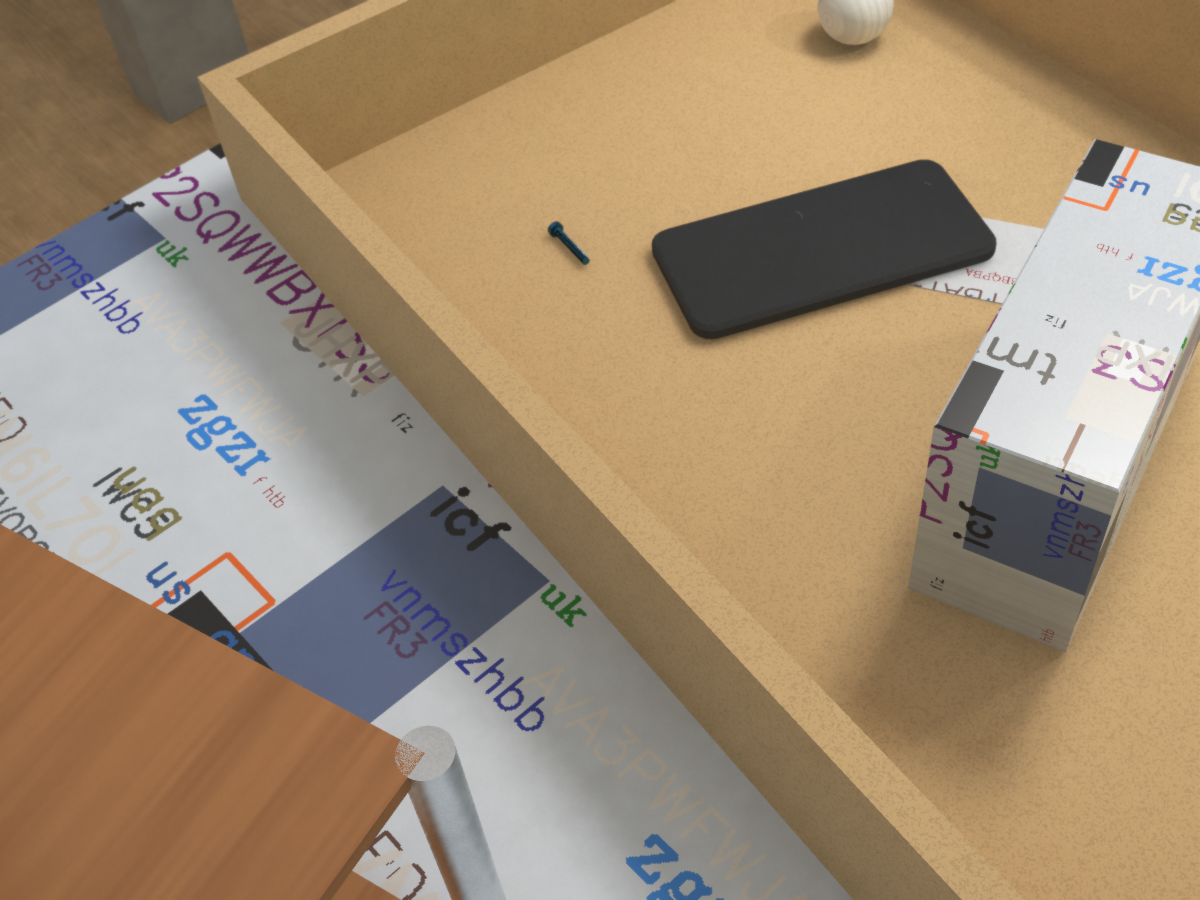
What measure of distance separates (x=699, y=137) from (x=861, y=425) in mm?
207

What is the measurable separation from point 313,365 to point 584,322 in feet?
0.413

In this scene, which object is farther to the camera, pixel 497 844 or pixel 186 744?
pixel 497 844

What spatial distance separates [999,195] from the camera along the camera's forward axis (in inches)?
26.85

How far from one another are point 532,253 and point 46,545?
10.09 inches

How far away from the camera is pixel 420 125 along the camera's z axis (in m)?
0.752

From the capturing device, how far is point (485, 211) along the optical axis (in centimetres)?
70.4

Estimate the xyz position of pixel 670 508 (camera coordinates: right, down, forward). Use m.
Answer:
(0.029, 0.024, 0.578)

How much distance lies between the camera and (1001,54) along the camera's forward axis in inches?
29.61

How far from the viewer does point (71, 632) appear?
0.384m

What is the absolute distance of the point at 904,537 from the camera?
56.0 cm

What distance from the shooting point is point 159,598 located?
0.573 metres

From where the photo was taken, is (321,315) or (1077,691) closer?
(1077,691)

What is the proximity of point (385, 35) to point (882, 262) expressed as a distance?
271mm

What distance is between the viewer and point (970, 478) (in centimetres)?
47.9

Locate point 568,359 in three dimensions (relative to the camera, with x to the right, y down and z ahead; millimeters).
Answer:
(-14, -41, 635)

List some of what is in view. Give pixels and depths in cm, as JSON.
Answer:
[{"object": "box", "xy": [1065, 399], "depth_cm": 47.2}, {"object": "phone", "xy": [820, 248], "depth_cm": 65.5}]

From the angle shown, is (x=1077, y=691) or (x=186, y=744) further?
(x=1077, y=691)
